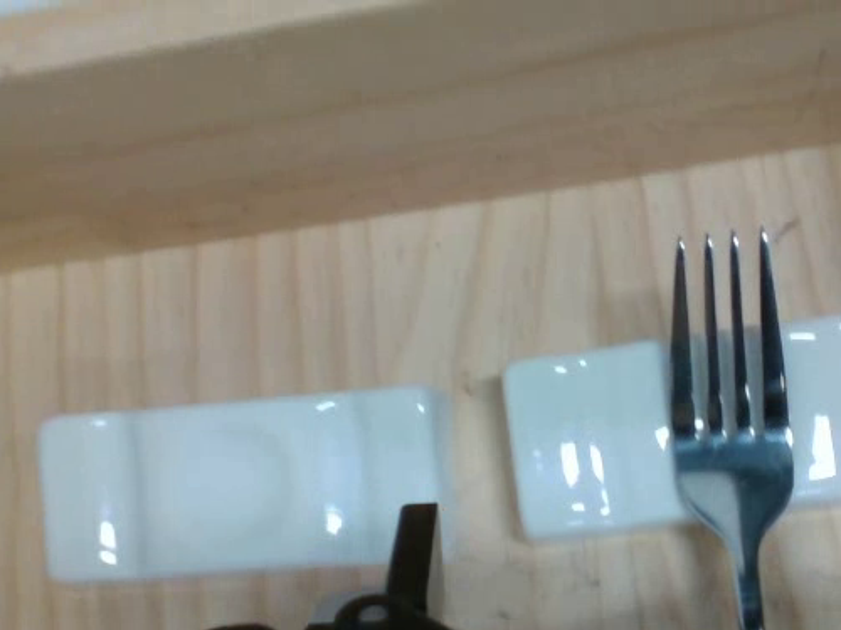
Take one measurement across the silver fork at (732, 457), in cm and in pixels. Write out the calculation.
Physical size ≈ 2.5 cm
Edges: (676, 462), (792, 452)
Size in the image = √((792 − 676)² + (462 − 452)²) = 116 px
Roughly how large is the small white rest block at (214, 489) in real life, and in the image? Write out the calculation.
Physical size ≈ 10.2 cm
Edges: (44, 503), (450, 471)
Size in the image = √((450 − 44)² + (503 − 471)²) = 407 px
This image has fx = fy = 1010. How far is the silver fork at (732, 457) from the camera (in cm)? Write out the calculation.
Distance from the camera = focal length × physical size ÷ size in the image = 1010 × 2.5 ÷ 116 = 21.8 cm
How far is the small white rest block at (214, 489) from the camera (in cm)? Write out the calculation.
Distance from the camera = focal length × physical size ÷ size in the image = 1010 × 10.2 ÷ 407 = 25.3 cm
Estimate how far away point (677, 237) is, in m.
0.264
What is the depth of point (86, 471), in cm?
25.5
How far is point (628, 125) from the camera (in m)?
0.244
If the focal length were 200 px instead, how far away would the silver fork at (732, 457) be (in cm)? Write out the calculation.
Distance from the camera = focal length × physical size ÷ size in the image = 200 × 2.5 ÷ 116 = 4.3 cm
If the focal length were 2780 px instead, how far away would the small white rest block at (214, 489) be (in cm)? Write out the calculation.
Distance from the camera = focal length × physical size ÷ size in the image = 2780 × 10.2 ÷ 407 = 69.7 cm
